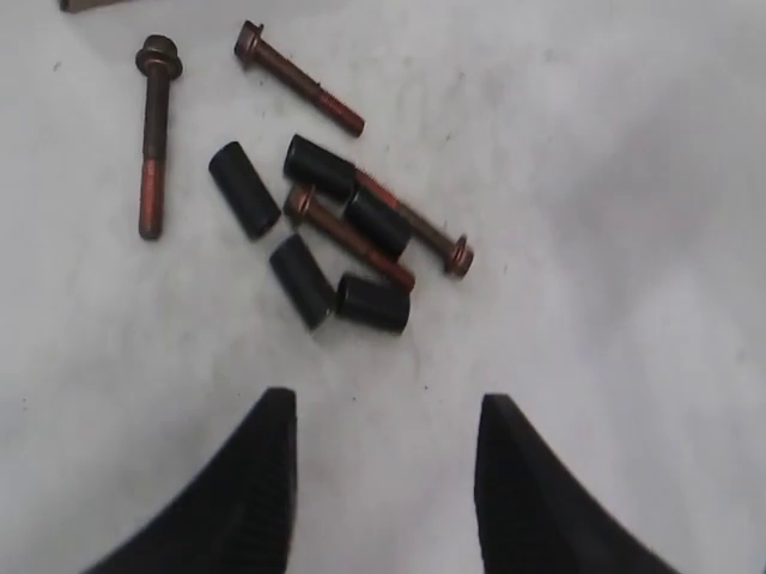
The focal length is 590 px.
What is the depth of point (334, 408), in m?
0.214
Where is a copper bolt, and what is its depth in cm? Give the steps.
Position in the image: (302, 206)
Opposite edges: (290, 193), (399, 286)
Apparent size = sqrt((399 - 290)^2 + (286 - 193)^2) = 143 px
True size ≈ 5.6 cm
Depth = focal length * true size / apparent size = 590 * 5.6 / 143 = 23.1 cm
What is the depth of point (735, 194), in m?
0.354
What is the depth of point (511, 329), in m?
0.260
